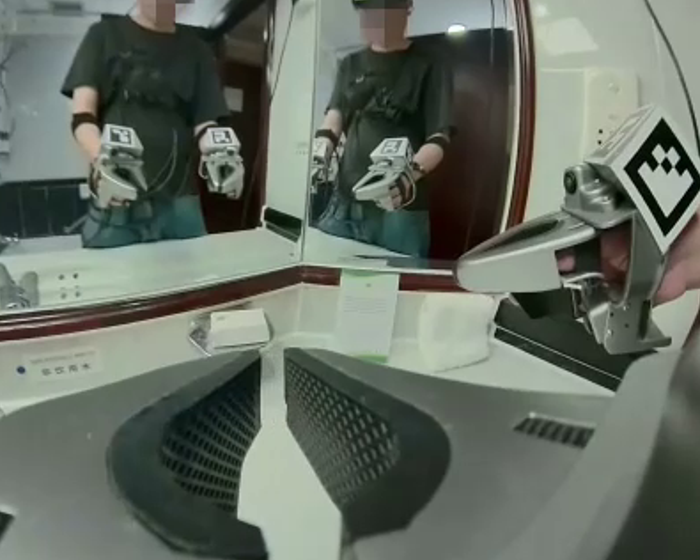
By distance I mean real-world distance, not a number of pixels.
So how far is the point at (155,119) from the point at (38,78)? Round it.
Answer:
71 inches
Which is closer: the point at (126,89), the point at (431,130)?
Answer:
The point at (126,89)
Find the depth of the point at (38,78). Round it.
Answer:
26 inches
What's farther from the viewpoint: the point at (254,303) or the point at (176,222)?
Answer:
The point at (176,222)
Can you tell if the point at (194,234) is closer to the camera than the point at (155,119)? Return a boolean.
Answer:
False
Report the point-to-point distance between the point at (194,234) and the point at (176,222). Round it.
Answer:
3 inches
